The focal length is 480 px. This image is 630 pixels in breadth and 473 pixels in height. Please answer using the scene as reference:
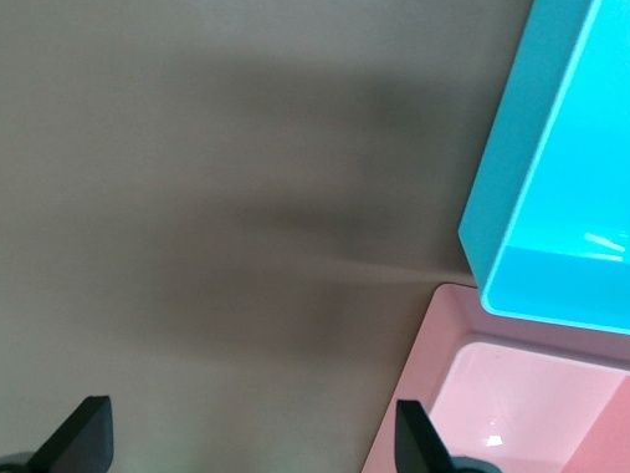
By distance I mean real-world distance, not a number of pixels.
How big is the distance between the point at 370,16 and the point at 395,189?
136mm

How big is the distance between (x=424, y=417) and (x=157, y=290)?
0.363m

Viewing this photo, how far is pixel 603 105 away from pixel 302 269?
275mm

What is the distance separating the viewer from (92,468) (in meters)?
0.131

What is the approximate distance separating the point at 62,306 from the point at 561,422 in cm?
53.0

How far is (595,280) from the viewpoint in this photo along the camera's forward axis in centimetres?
40.6

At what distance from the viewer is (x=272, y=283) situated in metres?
0.447

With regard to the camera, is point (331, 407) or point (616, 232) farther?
point (331, 407)

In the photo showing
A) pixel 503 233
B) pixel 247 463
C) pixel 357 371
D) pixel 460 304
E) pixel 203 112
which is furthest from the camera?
pixel 247 463

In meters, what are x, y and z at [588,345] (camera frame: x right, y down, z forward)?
(0.218, 0.087, 0.393)

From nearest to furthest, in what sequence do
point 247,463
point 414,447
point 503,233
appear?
point 414,447 < point 503,233 < point 247,463

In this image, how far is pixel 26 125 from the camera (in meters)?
0.379

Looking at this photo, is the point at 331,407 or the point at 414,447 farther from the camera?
the point at 331,407

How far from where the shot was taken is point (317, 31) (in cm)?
35.4

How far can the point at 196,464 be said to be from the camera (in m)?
0.557

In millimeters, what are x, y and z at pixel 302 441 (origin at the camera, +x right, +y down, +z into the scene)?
(-14, 230, 539)

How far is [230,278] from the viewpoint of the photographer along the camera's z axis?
0.445m

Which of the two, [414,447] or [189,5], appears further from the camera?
[189,5]

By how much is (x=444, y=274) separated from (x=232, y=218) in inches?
7.78

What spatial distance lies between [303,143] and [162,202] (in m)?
0.133

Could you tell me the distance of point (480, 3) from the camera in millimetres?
347

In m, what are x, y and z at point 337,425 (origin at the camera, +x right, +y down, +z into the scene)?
(0.024, 0.206, 0.528)

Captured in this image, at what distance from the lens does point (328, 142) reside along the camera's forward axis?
1.280ft
